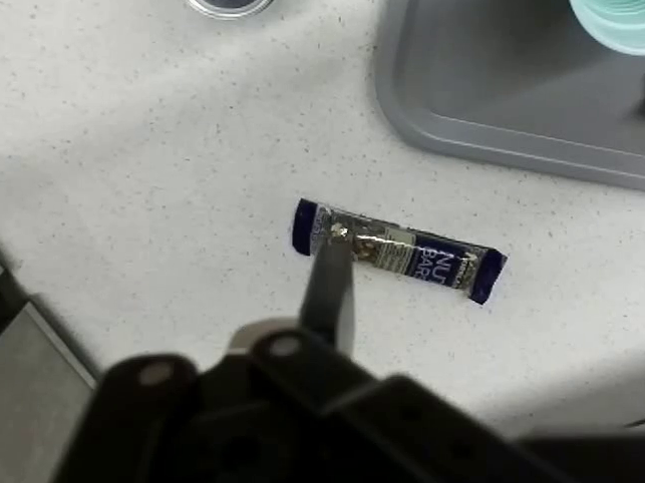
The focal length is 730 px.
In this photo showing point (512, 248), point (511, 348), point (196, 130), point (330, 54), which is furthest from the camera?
point (511, 348)

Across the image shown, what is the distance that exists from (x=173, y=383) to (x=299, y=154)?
43.1 cm

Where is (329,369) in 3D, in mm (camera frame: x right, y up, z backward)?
(1, -18, -108)

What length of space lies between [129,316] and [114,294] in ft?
0.08

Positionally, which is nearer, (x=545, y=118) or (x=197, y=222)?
(x=545, y=118)

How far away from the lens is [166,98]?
51.6 centimetres

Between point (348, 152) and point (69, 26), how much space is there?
20.2 centimetres

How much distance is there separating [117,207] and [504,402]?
1.194 ft

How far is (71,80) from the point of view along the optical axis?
514mm

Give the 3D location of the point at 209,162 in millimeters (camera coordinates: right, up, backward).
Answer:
(-81, 57, -540)

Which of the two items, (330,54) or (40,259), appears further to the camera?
(40,259)

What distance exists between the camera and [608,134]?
1.649 feet

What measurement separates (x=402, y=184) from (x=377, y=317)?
0.407 feet

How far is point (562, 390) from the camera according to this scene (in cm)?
63.6

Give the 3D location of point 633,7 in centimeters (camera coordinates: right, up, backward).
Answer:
(17.6, 13.3, -39.0)

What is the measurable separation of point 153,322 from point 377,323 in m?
0.18

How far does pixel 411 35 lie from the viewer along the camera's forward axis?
18.71 inches

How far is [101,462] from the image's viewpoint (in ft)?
0.30

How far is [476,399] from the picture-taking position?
25.48 inches

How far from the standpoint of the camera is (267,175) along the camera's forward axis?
54.3 cm

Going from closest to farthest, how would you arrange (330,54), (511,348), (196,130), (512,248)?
(330,54) < (196,130) < (512,248) < (511,348)

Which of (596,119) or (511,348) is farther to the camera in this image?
(511,348)

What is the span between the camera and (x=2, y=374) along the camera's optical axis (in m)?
0.54
